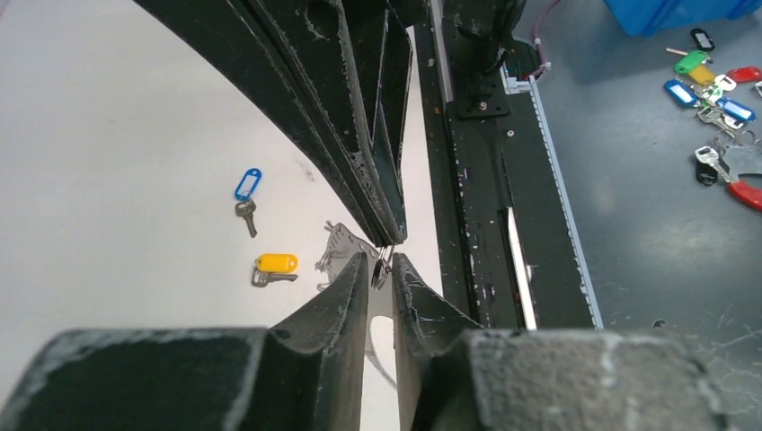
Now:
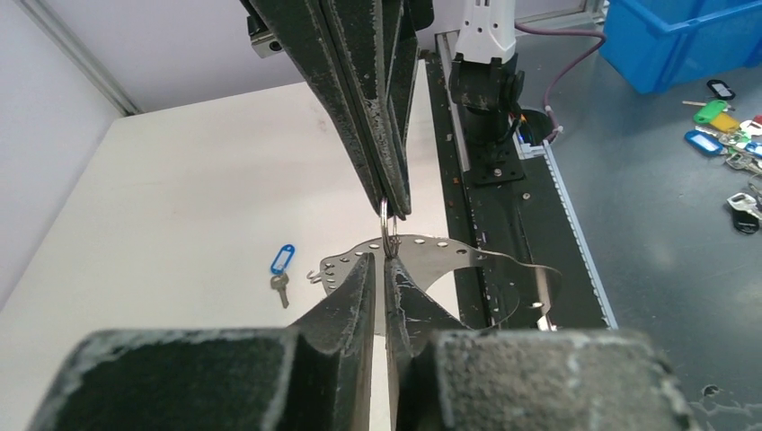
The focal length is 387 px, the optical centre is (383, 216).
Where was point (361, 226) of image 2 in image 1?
hidden
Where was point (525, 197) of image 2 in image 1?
[509, 134]
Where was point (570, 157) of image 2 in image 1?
[555, 96]
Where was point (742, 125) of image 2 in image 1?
[716, 79]
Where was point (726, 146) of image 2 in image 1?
[700, 99]
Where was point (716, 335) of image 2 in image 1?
[669, 276]
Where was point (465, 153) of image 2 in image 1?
[448, 82]
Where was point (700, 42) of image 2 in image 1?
out of view
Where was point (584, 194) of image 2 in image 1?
[566, 136]
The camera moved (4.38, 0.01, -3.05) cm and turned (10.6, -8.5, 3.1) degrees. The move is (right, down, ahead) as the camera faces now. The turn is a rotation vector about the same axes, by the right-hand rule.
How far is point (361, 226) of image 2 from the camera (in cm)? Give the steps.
Match in image 1: hidden, so can't triangulate
Depth by eye ≈ 55.6 cm
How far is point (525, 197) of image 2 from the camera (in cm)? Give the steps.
Match in image 1: (509, 134)
Lens distortion: small
With the camera's turn undone = (509, 134) rotated by (-10.6, 8.5, -3.1) degrees = (569, 196)
Parallax in x = 569 - 525 = 44 px
Pixels from centre = 569 - 383 = 186 px
Depth = (focal length * move right - pixels from centre * move ahead) / parallax = (387 * 4.38 - 186 * (-3.05)) / 44 = (1695.06 - (-567.3)) / 44 = 2262.36 / 44 = 51.4 cm
